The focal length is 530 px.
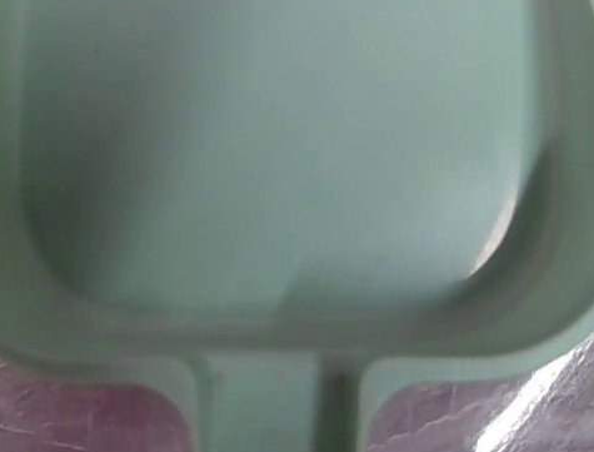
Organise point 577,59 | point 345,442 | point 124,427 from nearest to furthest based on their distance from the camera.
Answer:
point 345,442 → point 577,59 → point 124,427

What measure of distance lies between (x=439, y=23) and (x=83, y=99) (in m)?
0.08

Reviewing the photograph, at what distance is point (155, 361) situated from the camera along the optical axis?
7.0 centimetres

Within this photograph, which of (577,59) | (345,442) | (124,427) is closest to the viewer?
(345,442)

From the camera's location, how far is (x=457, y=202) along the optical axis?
10.7 centimetres

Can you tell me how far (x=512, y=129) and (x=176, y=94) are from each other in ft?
0.24

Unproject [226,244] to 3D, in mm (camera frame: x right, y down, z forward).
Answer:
(-14, 4, 107)

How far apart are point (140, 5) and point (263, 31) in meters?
0.03

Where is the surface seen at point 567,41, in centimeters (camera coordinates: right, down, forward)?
(5.9, -4.2, 9.9)

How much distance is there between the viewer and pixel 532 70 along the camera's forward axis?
0.354 feet

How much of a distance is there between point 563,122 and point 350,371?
0.07m

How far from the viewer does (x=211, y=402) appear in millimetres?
69

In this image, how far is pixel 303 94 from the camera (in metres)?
0.11

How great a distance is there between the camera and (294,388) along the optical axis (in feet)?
0.23

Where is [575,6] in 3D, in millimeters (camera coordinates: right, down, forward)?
(59, -48, 93)

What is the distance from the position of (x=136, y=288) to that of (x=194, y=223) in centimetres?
1.8

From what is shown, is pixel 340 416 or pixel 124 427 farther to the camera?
pixel 124 427

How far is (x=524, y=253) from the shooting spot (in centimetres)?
10.1

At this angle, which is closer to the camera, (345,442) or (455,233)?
(345,442)

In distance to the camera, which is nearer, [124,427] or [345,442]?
[345,442]

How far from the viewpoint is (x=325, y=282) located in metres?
0.11

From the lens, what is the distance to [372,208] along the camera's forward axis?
0.11 m

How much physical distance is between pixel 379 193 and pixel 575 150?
4.3cm
